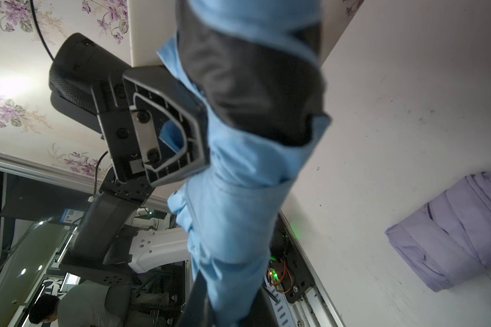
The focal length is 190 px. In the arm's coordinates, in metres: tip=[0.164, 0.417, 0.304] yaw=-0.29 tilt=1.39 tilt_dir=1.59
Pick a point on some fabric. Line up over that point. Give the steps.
Fabric: at (441, 239)
Spot straight below the gripper: (457, 310)
Offset right in the image ≈ 0.032 m, ignoring height (the point only appears left of the landing spot because of the viewpoint)
Offset up in the image ≈ 0.052 m
Image right, in the arm's axes = (cos(yaw), sin(yaw)) = (cos(-0.29), sin(-0.29)) = (0.958, -0.286)
Image up, in the arm's axes = (-sin(yaw), cos(yaw)) = (0.286, 0.958)
Move = offset right × image right + offset up × image up = 0.032 × (0.958, -0.286) + 0.052 × (0.286, 0.958) = (0.046, 0.041) m
Target = tip + move = (0.164, 0.417) + (0.046, 0.041) = (0.210, 0.458) m
Distance to move = √(0.046² + 0.041²) = 0.062 m
Lined up to begin with (within 0.02 m)? 0.062 ≥ 0.02, so no
